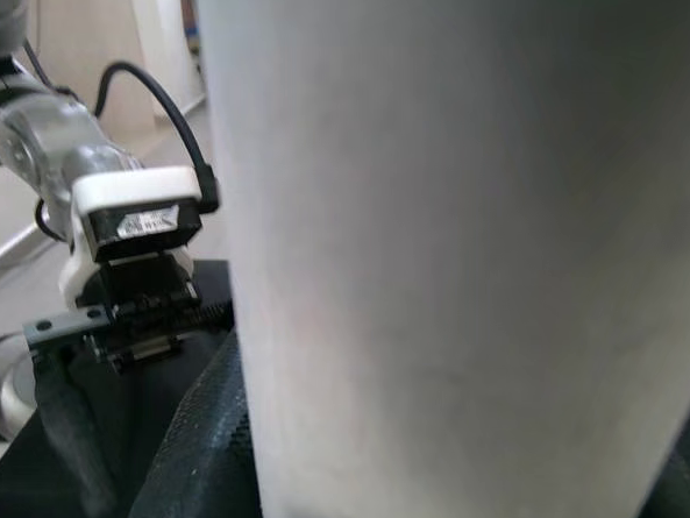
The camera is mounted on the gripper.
i need the depth for the spot at pixel x=446, y=382
0.054 m
What depth does the camera see the spot at pixel x=236, y=492 at?
0.064 m
Give me the direct distance from the spot at pixel x=236, y=492 to the spot at pixel x=485, y=434.
0.033 m
How far away from the viewer does the spot at pixel x=485, y=434 sit?
0.057 m
Please report the distance between the lens and the spot at pixel x=549, y=201.
0.044 m
depth from camera for the spot at pixel x=457, y=364
0.053 m
Tell me how far it is between the spot at pixel x=457, y=364 and the spot at pixel x=549, y=201.
0.020 m
camera to the spot at pixel x=425, y=5 distance pls
0.040 m
